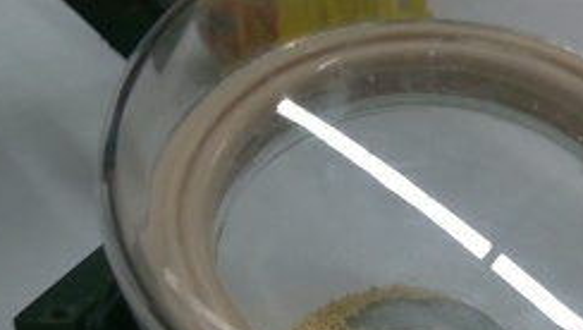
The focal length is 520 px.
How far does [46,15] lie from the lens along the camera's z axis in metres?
0.321

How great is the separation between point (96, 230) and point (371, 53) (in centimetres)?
14.2

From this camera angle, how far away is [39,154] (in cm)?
23.3

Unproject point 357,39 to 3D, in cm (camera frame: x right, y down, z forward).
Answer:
(1.2, -2.2, 9.1)

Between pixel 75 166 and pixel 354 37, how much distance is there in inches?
6.52

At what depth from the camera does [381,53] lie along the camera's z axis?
3.57 inches

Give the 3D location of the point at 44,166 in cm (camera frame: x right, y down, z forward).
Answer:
(-9.8, 0.1, 22.7)

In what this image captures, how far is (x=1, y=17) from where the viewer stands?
32.2 cm

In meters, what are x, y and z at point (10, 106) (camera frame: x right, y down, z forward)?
(-0.125, -0.026, 0.260)

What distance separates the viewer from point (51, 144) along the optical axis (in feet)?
0.774

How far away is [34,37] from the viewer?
11.93 inches

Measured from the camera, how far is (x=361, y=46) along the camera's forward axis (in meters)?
0.091

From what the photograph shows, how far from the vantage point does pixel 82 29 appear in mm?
305

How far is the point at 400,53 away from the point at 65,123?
0.193m

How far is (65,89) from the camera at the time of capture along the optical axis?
10.40 inches
